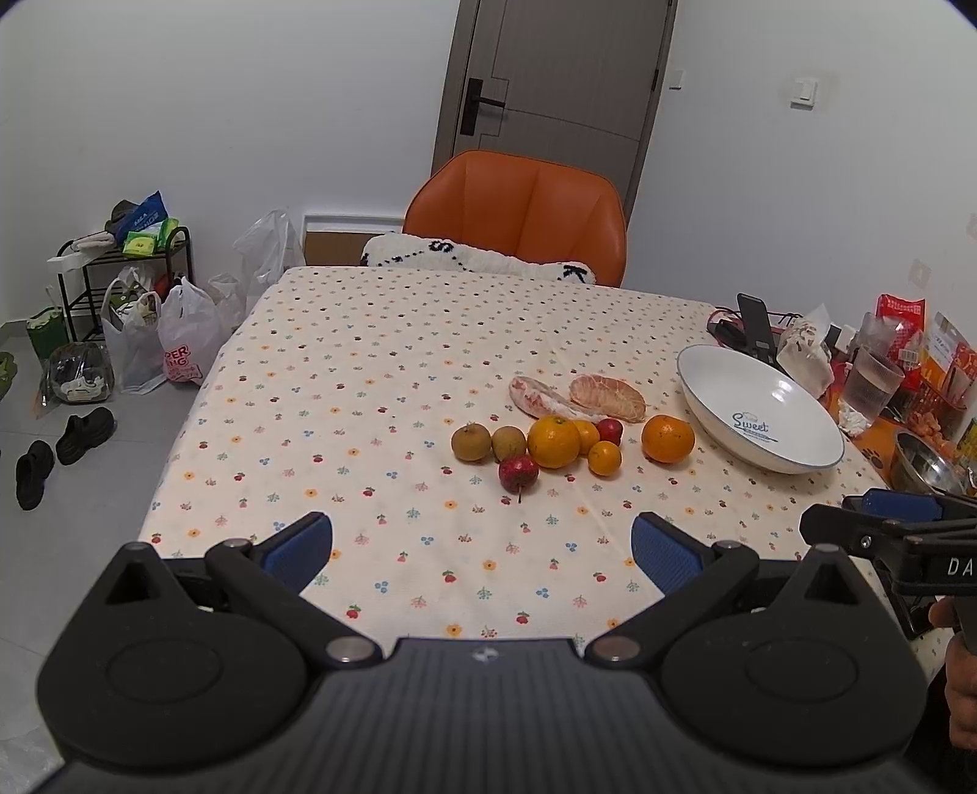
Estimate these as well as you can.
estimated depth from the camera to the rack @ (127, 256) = 126.0cm.
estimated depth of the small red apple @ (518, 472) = 29.0cm.
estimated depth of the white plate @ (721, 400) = 44.0cm.
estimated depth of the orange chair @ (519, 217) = 93.4cm.
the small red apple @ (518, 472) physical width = 2.6cm.
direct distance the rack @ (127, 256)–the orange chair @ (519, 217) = 148.6cm.
